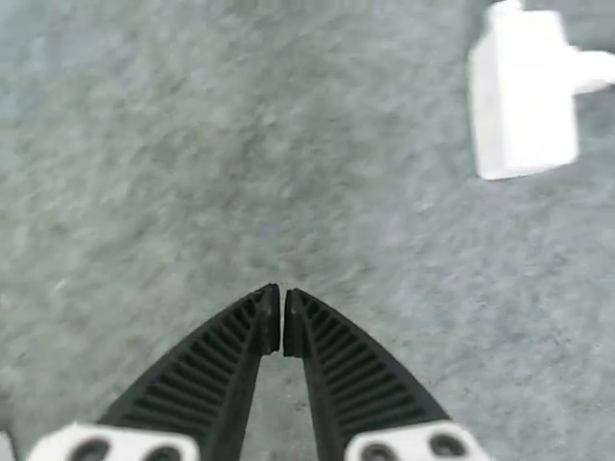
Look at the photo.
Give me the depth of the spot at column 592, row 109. 163 millimeters
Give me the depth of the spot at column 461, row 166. 163 millimeters
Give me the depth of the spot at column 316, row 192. 164 millimeters
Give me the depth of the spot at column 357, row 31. 165 millimeters
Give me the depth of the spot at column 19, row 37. 166 millimeters
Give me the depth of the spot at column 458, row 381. 161 millimeters
